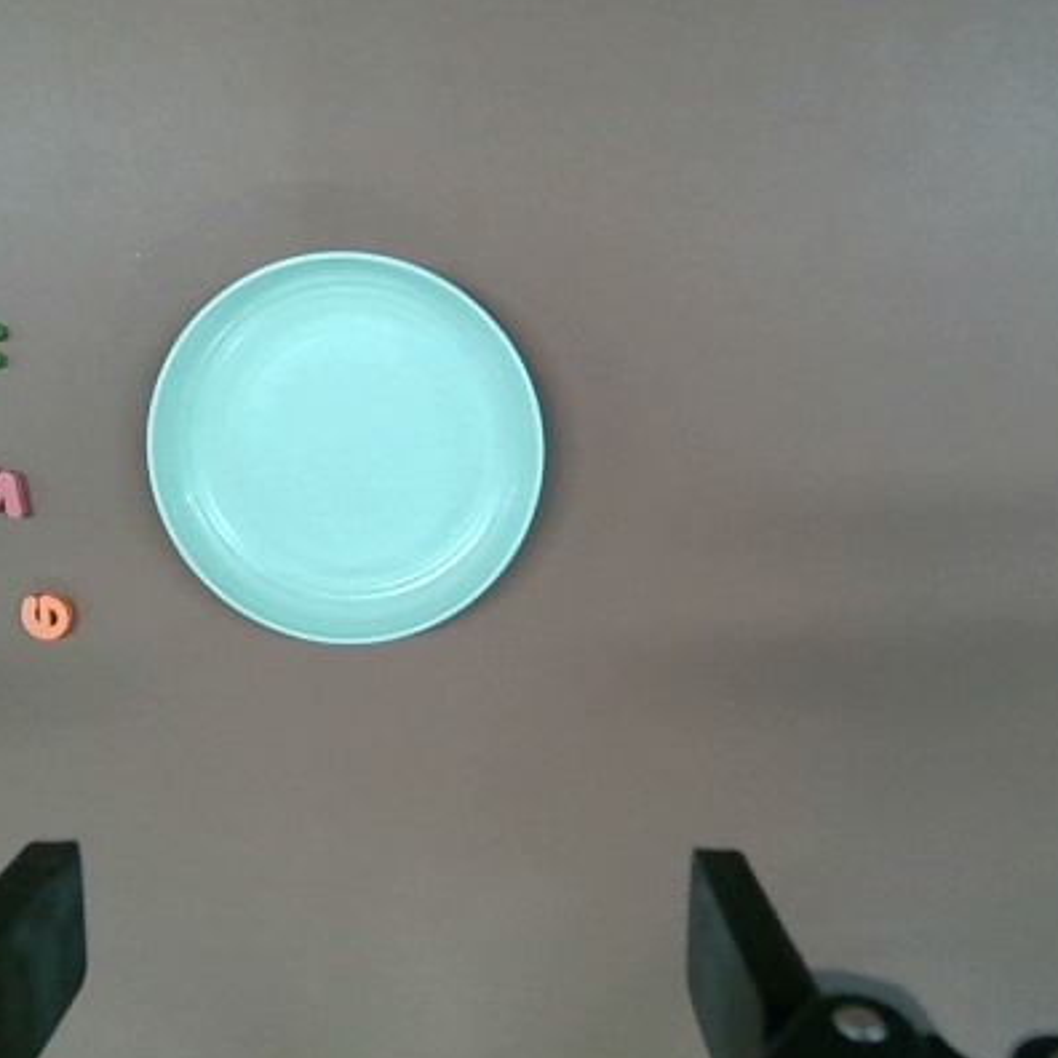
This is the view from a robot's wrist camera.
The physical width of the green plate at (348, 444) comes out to 20cm.
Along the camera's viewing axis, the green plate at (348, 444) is 53cm out.
